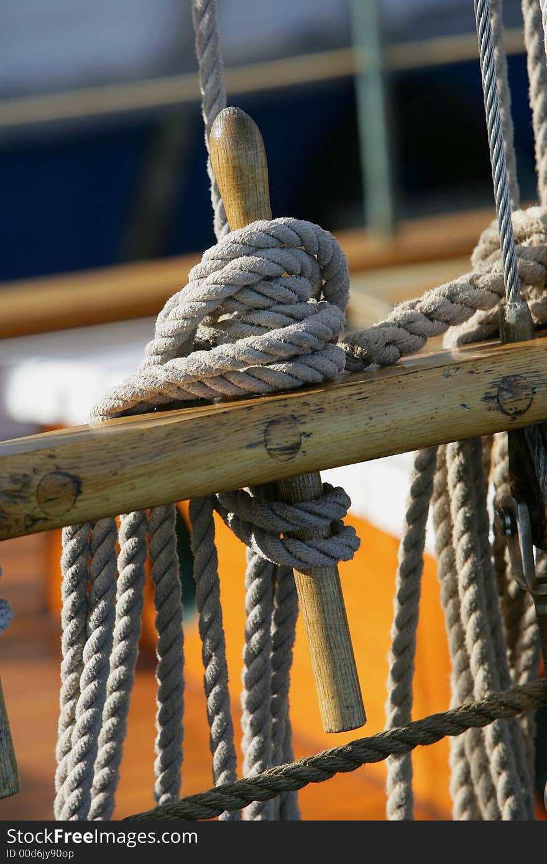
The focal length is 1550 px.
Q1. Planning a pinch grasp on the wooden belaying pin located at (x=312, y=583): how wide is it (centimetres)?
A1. about 2.5 centimetres

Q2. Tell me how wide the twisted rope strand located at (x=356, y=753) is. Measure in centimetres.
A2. about 1.8 centimetres

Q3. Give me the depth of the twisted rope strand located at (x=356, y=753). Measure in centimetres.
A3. about 103.2 centimetres

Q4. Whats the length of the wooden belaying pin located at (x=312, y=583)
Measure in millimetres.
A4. about 393 millimetres

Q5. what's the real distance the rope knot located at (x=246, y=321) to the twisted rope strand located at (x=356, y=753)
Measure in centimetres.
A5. about 30.3 centimetres

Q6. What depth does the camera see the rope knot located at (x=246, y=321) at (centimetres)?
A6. about 94.8 centimetres

